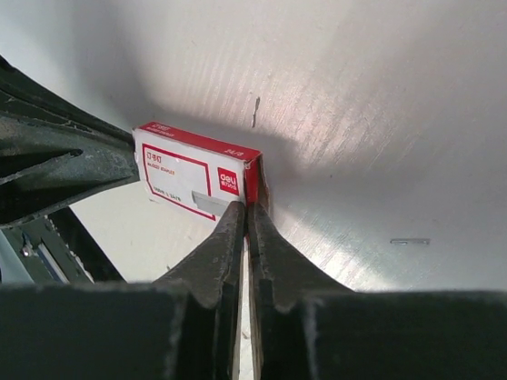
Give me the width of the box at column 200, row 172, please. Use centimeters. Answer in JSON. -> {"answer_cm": 3.4}
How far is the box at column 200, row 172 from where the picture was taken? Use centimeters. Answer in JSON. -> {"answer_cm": 15.6}
